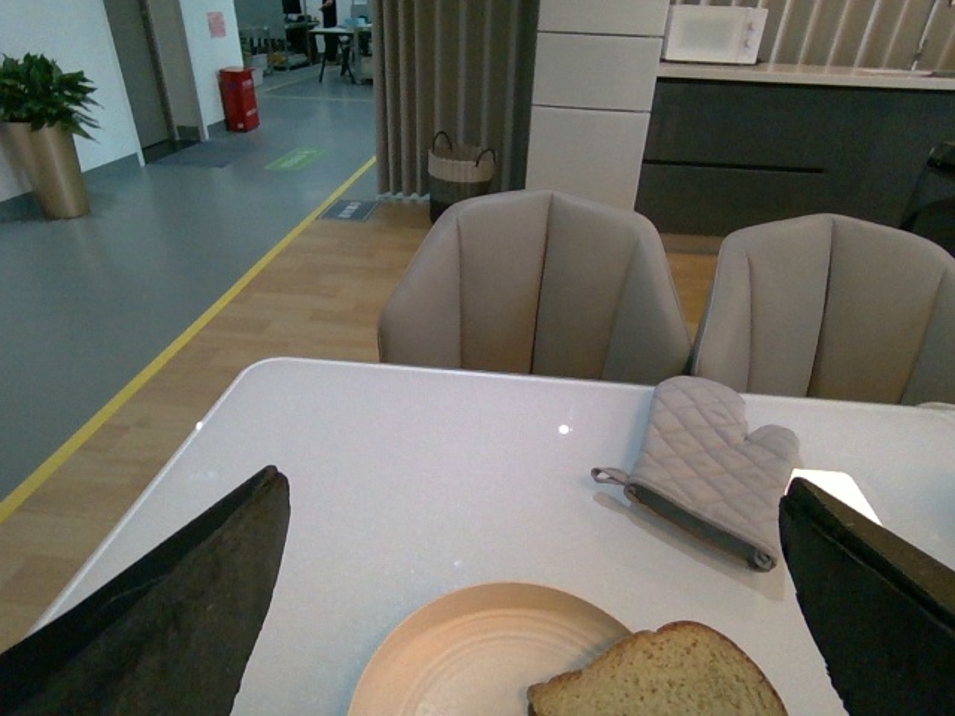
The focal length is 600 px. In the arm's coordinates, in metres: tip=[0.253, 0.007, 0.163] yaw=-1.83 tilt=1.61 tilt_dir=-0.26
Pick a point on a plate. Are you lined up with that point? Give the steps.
Plate: at (464, 657)
Spot straight below the gripper: below the image
Gap right in the image ~ -0.007 m
Gap up in the image ~ 0.210 m
Image right, in the arm's axes = (cos(yaw), sin(yaw)) = (cos(-1.83), sin(-1.83)) = (-0.256, -0.967)
Image up, in the arm's axes = (-sin(yaw), cos(yaw)) = (0.967, -0.256)
Move = gap right * image right + gap up * image up = -0.007 * (-0.256, -0.967) + 0.210 * (0.967, -0.256) = (0.205, -0.047) m
New position = tip + move = (0.253, 0.007) + (0.205, -0.047) = (0.458, -0.040) m
Distance to move = sqrt(0.205**2 + (-0.047)**2) = 0.210 m
Lined up (within 0.02 m)? 0.210 >= 0.02, so no
